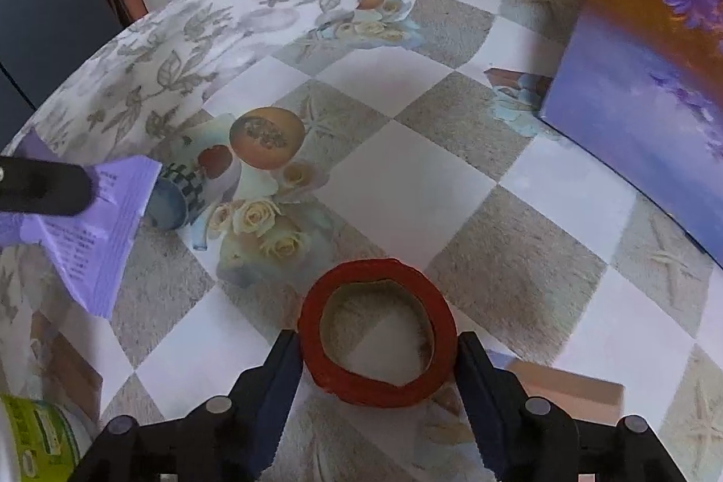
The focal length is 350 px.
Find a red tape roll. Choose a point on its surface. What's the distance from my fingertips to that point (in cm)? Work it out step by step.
Where the fingertips would meet: pixel (376, 341), depth ≈ 12.9 cm
Red tape roll: pixel (353, 387), depth ≈ 10.9 cm
Ahead = object depth − fingertip depth = 10.9 − 12.9 = -2.0 cm
Right of the fingertips ≈ -0.8 cm
Down from the fingertips ≈ 1.0 cm
Distance = √(ahead² + right² + down²) = √((-2.0)² + (-0.8)² + 1.0²) = 2.4 cm
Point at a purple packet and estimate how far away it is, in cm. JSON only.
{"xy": [87, 246], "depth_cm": 9.7}
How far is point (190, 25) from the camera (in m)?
0.274
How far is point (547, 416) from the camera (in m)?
0.069
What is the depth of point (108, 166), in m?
0.102
